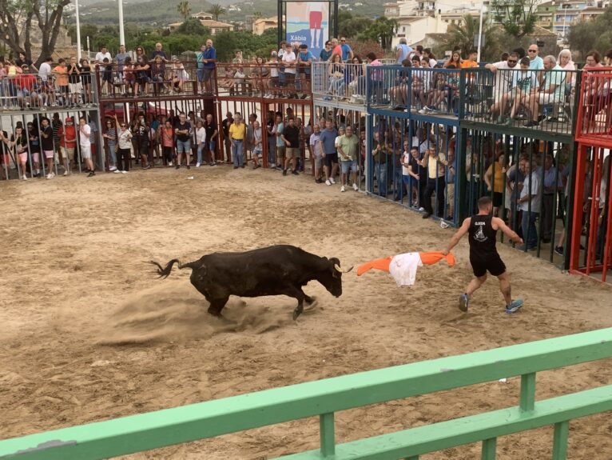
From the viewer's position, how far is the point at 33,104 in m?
22.9

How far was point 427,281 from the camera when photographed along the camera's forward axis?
12.3 meters

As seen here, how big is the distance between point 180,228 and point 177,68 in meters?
10.8

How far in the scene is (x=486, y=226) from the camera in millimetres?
9953

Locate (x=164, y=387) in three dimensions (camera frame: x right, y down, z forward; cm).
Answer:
(-160, 179, 831)

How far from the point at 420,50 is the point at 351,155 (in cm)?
338

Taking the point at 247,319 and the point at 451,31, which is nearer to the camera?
the point at 247,319

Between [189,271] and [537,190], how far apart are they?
21.2ft

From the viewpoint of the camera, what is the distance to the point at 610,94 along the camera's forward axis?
11672 mm

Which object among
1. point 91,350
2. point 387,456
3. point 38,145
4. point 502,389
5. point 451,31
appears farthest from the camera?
point 451,31

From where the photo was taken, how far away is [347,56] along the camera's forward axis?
22906 mm

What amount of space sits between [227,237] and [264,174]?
791cm

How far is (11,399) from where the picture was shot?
8055 mm

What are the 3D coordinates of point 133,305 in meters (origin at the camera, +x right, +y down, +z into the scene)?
(-2.55, 1.11, 10.77)

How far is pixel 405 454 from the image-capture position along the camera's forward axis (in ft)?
6.86

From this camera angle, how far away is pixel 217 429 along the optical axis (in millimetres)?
1826

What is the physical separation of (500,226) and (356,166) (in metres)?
10.5

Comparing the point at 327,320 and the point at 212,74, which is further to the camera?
the point at 212,74

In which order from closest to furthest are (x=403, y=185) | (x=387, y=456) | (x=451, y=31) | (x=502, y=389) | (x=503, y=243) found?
(x=387, y=456) < (x=502, y=389) < (x=503, y=243) < (x=403, y=185) < (x=451, y=31)

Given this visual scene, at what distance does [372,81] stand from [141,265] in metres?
8.84

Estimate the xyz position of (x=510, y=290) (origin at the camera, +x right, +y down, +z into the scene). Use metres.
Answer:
(2.90, 0.86, 10.38)

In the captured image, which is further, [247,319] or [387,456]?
[247,319]

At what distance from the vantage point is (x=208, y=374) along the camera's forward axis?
339 inches
